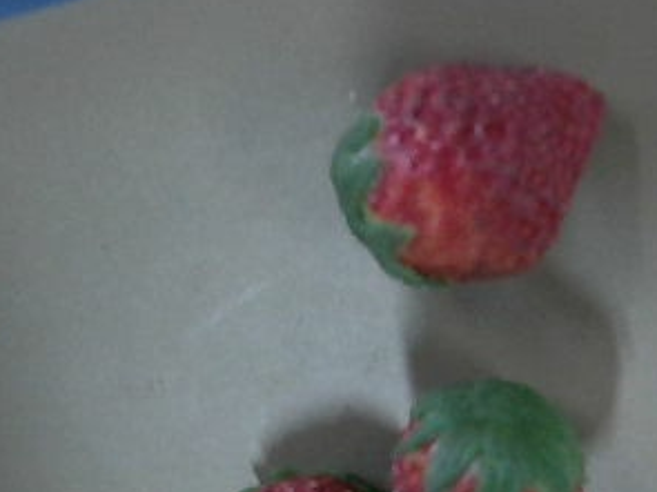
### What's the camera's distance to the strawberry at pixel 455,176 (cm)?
13.5

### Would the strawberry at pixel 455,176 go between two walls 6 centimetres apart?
Yep

